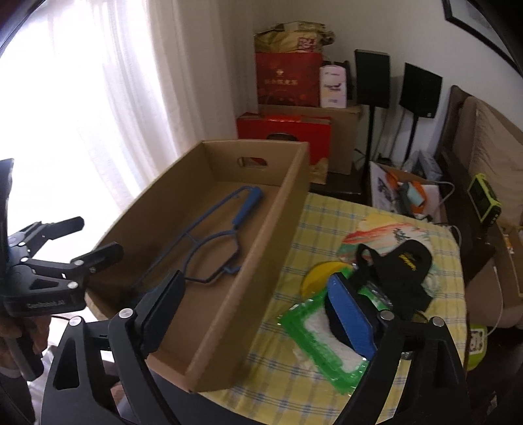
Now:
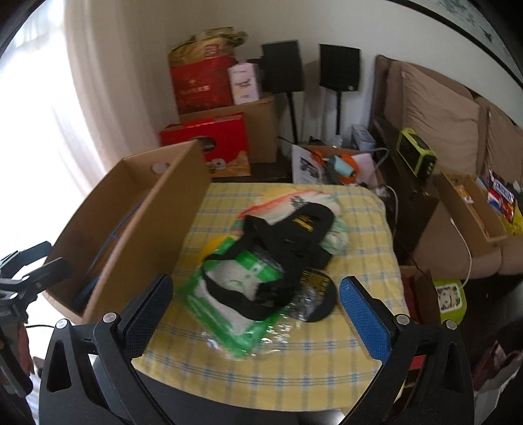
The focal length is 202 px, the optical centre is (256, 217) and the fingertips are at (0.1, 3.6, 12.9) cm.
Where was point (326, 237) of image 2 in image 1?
[425, 278]
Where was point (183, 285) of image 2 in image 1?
[288, 313]
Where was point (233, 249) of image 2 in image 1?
[356, 281]
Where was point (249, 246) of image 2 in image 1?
[366, 279]
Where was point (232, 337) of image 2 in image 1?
[341, 375]
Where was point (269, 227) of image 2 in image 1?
[381, 260]
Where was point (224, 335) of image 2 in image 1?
[333, 372]
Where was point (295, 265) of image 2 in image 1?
[405, 304]
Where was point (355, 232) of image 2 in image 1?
[442, 275]
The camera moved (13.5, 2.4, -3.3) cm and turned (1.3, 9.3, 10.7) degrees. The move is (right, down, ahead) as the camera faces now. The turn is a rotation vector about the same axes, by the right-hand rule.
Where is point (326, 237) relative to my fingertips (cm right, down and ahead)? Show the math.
In image 1: (425, 278)
Lens distortion: too large to triangulate
Estimated depth ~ 30.3 cm
Right of the camera ~ 11.0 cm
Down from the camera ~ 3.2 cm
Offset = (right, down, depth) - fingertips = (11.0, 3.2, 30.3) - (0.1, 3.6, 12.9) = (10.9, -0.4, 17.4) cm
Is that point where the fingertips would close? no
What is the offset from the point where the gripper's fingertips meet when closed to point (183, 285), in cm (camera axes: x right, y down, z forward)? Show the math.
In image 1: (288, 313)
Lens distortion: too large to triangulate
Estimated depth ~ 27.5 cm
Right of the camera ~ -10.9 cm
Down from the camera ~ 10.2 cm
Offset = (right, down, depth) - fingertips = (-10.9, 10.2, 27.5) - (0.1, 3.6, 12.9) = (-11.0, 6.6, 14.6) cm
Is that point where the fingertips would close? no
